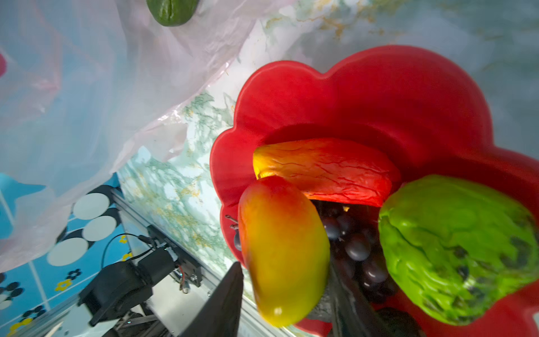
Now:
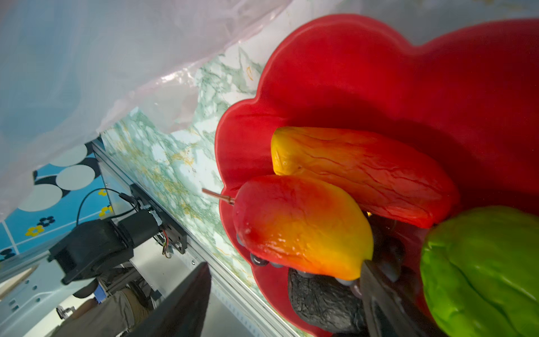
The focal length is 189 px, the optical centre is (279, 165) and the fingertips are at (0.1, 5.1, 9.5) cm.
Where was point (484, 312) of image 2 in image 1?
[412, 255]
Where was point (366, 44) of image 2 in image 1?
[296, 77]
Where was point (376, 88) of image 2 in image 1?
[318, 104]
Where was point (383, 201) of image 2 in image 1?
[339, 189]
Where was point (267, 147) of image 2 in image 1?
[251, 165]
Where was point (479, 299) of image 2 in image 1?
[408, 246]
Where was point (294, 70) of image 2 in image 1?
[257, 103]
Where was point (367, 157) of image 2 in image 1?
[321, 156]
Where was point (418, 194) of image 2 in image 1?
[362, 177]
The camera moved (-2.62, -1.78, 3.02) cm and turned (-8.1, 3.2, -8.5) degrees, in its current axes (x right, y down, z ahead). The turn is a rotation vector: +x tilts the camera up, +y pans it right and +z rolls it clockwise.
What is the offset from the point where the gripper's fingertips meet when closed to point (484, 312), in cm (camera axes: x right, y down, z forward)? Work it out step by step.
Same point in image 1: (412, 255)
Lens distortion: small
Corrected for the turn = (412, 255) rotated by (8.1, -3.2, 8.5) degrees = (378, 238)
Parallax in x = 378 - 484 = -106 px
Pixels from centre = 378 - 279 = 99 px
Depth = (focal length * move right - pixels from centre * move ahead) / parallax = (189 * (-2.62) - 99 * 3.02) / (-106) = (-495.18 - 298.98) / (-106) = -794.16 / (-106) = 7.5 cm
Right of the camera ≈ 8.1 cm
Down from the camera ≈ 5.5 cm
From the fingertips = (right, down, depth) - fingertips = (8.1, 5.5, 7.5) - (0.1, 5.1, 9.5) = (8.0, 0.4, -2.0) cm
Between the fingers? no
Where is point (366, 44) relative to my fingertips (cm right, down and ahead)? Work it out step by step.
Same point in image 1: (296, 77)
Lens distortion: small
Corrected for the turn = (296, 77) rotated by (8.1, -3.2, 8.5) degrees = (302, 46)
Parallax in x = 302 - 366 = -64 px
Pixels from centre = 302 - 279 = 23 px
Depth = (focal length * move right - pixels from centre * move ahead) / parallax = (189 * (-2.62) - 23 * 3.02) / (-64) = (-495.18 - 69.46) / (-64) = -564.64 / (-64) = 8.8 cm
Right of the camera ≈ 4.0 cm
Down from the camera ≈ -5.3 cm
From the fingertips = (right, down, depth) - fingertips = (4.0, -5.3, 8.8) - (0.1, 5.1, 9.5) = (3.9, -10.4, -0.7) cm
Between the fingers? no
